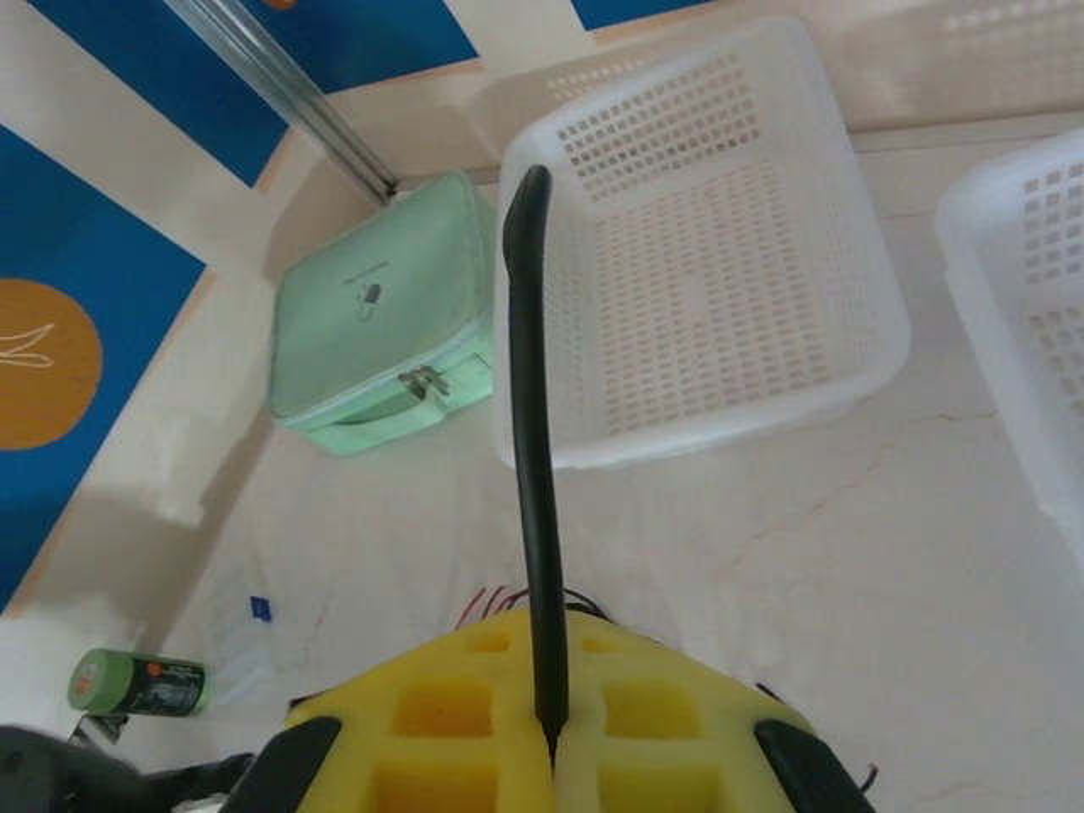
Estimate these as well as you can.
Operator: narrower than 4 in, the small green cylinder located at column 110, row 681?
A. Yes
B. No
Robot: A.
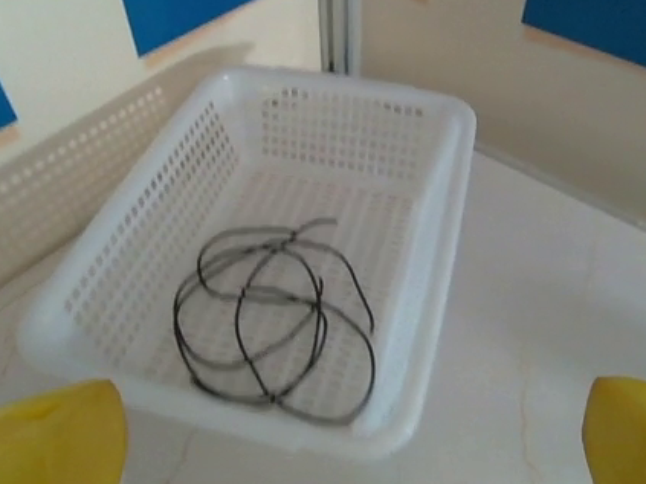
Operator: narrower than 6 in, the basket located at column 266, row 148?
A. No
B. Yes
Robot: A.
